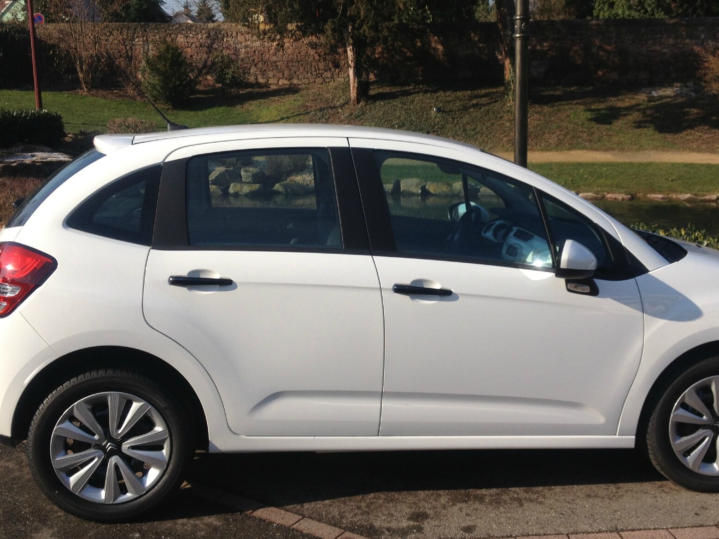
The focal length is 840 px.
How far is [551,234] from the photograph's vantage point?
3.95 metres

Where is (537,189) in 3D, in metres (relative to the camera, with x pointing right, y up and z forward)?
(0.86, 0.39, 4.02)

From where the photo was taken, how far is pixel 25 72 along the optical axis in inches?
1391

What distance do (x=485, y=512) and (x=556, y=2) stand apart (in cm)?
3679

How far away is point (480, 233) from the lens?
4.11m

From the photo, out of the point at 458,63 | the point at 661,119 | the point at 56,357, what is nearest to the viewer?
the point at 56,357

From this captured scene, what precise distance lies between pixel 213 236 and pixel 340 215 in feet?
1.93

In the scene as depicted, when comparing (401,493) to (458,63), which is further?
(458,63)

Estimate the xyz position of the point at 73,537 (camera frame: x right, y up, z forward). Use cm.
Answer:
(-123, -116, 375)

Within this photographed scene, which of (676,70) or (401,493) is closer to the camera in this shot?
(401,493)

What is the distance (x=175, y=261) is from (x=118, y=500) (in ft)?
3.58

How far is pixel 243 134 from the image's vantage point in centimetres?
406

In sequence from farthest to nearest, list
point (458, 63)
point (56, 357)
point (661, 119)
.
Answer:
point (458, 63), point (661, 119), point (56, 357)

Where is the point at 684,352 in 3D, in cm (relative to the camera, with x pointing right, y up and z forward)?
(154, -40, 395)

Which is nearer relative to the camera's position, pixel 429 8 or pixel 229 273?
pixel 229 273

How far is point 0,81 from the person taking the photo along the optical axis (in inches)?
1356

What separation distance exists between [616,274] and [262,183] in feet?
5.69

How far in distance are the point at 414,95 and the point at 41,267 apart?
90.9 ft

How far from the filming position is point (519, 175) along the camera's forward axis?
4.04 metres

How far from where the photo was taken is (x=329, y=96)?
31846mm

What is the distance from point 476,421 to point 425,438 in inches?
9.8

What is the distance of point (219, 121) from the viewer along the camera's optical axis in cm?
2958

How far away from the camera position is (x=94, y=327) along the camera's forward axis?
146 inches
